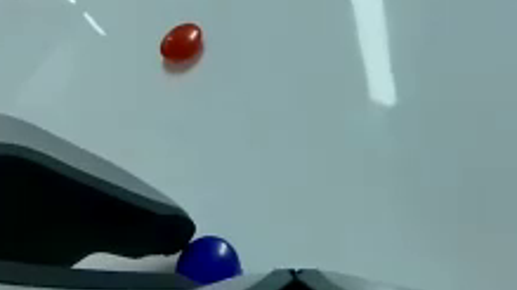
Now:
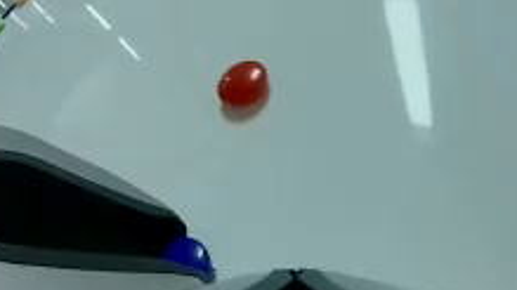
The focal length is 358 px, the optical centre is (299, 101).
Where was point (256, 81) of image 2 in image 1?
[193, 40]
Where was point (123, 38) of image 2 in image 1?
[88, 14]
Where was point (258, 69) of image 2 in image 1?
[196, 30]
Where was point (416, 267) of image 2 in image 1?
[319, 193]
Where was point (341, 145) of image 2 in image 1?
[266, 97]
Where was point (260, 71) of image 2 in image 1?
[197, 32]
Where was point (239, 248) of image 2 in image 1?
[180, 182]
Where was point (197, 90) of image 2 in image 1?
[146, 56]
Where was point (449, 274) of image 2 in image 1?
[345, 198]
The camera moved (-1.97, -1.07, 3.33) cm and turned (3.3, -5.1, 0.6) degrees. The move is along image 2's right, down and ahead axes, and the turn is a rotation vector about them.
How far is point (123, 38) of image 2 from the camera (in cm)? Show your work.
Same point in image 1: (88, 14)
Lens distortion: too large to triangulate
Depth by eye ≈ 28.8 cm
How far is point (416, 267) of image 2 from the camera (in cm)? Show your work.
Same point in image 1: (319, 193)
Lens distortion: too large to triangulate
Depth by eye ≈ 12.2 cm
